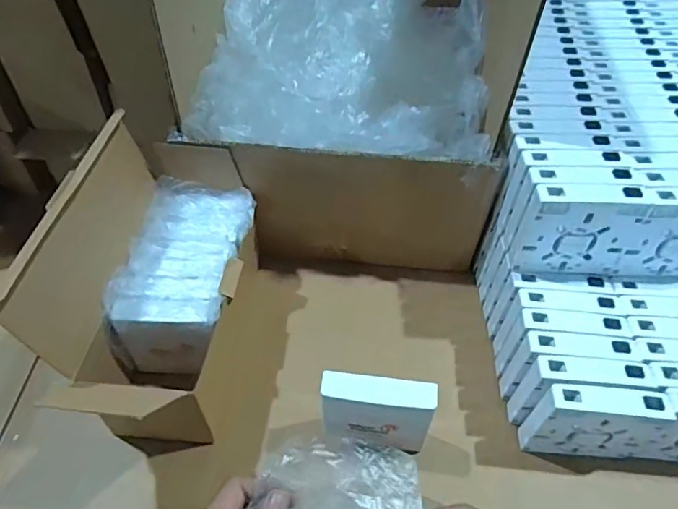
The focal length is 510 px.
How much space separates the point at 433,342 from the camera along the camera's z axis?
507 millimetres

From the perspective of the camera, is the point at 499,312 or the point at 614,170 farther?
the point at 499,312

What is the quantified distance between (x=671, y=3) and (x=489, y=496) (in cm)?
59.1

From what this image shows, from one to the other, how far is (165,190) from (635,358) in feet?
1.394

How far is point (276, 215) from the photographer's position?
527 millimetres

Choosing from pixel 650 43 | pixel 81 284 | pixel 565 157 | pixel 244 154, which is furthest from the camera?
pixel 650 43

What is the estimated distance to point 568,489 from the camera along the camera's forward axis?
1.410 feet

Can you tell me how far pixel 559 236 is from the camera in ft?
1.405

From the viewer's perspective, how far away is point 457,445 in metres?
0.442

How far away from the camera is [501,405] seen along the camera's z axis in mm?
468

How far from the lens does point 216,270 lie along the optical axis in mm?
436

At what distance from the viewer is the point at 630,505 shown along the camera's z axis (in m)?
0.421

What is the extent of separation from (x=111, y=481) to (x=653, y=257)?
488 millimetres

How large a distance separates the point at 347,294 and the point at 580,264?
224 millimetres

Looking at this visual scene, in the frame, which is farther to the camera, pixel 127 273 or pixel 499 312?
pixel 499 312

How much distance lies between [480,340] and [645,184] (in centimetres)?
19.9

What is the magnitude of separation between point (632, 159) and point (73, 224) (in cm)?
45.3

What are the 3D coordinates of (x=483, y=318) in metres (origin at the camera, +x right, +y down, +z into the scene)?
(0.147, 0.065, 0.526)

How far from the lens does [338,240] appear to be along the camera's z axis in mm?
560

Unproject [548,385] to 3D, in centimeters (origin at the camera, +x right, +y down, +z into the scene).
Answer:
(15.9, 9.9, 39.5)

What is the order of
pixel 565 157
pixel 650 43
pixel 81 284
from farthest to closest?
1. pixel 650 43
2. pixel 565 157
3. pixel 81 284

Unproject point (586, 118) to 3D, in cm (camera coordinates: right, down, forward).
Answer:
(22.1, -12.2, 46.4)

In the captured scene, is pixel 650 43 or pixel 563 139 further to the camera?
pixel 650 43
